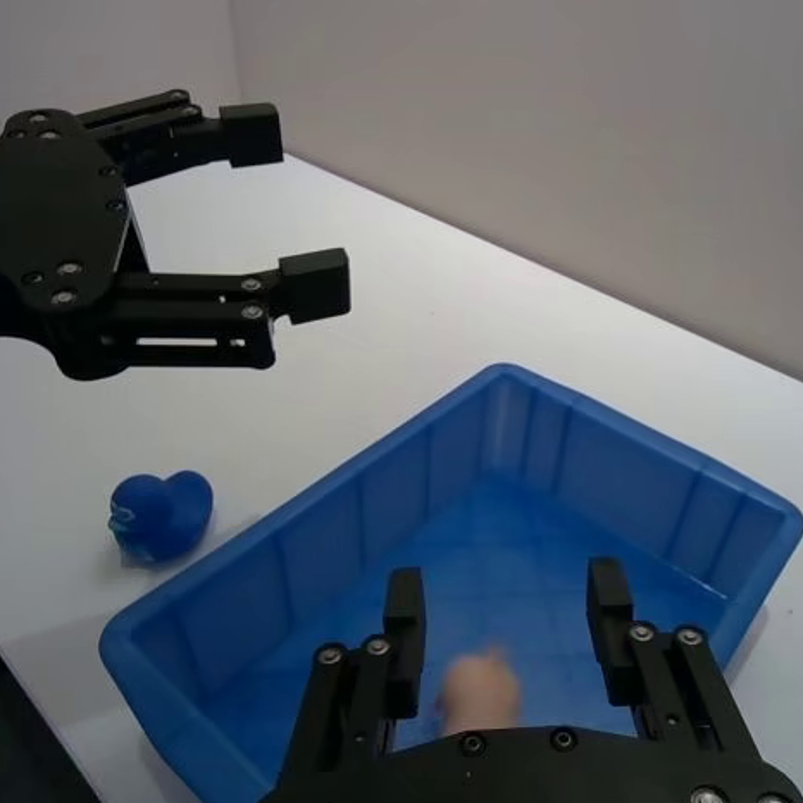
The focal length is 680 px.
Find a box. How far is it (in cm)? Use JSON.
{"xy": [643, 433], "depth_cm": 34.7}
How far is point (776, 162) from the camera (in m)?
0.480
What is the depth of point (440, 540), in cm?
36.7
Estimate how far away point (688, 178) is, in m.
0.526
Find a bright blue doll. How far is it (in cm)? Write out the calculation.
Position in the image: (162, 512)
Edge pixels: (161, 478), (161, 564)
Span in the image = 564 − 478 = 86 px
Physical span ≈ 4.4 cm
Distance from the camera = focal length × physical span / span in the image = 680 × 4.4 / 86 = 34.8 cm
